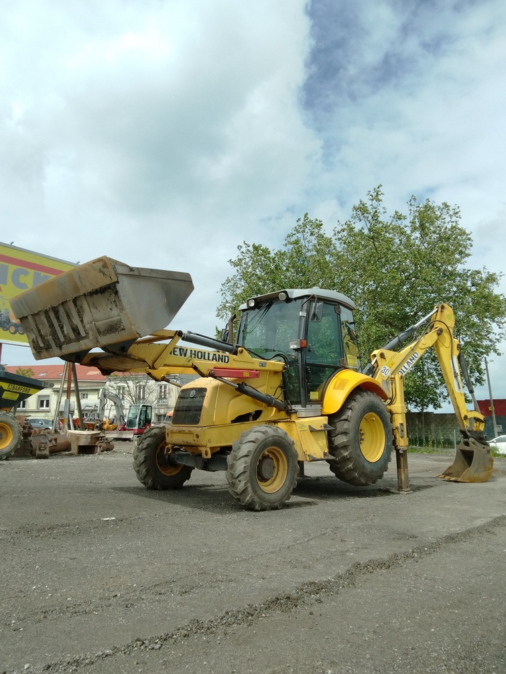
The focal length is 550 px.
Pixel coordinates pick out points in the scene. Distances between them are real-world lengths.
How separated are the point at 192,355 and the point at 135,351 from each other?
0.75m

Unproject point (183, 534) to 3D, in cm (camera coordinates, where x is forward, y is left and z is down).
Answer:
(542, 69, 196)

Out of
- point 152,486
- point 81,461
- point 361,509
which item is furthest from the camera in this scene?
point 81,461

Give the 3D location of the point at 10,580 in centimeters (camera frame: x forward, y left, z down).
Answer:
(395, 175, 176)

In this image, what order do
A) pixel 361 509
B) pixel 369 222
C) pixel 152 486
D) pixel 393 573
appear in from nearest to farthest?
pixel 393 573, pixel 361 509, pixel 152 486, pixel 369 222

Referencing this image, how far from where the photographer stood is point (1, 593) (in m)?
3.68

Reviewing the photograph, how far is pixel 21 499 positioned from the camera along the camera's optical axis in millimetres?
7514

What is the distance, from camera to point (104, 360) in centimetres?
696

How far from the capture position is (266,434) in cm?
679

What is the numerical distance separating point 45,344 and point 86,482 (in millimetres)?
3829

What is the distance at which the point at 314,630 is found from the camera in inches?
126

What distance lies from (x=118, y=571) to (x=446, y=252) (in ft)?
99.2

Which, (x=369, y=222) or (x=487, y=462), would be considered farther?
(x=369, y=222)

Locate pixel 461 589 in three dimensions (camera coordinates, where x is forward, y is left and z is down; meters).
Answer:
(3.98, -1.52, 1.84)

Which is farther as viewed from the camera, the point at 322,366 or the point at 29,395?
the point at 29,395

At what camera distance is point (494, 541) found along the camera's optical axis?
217 inches

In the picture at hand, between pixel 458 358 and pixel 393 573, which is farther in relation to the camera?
pixel 458 358

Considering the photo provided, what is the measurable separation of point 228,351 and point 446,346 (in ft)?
18.2

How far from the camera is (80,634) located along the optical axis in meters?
3.07

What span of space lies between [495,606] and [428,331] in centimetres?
769

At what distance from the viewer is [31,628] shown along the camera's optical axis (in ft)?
10.3

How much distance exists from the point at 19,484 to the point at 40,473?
2338 mm

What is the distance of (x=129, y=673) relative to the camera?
266cm
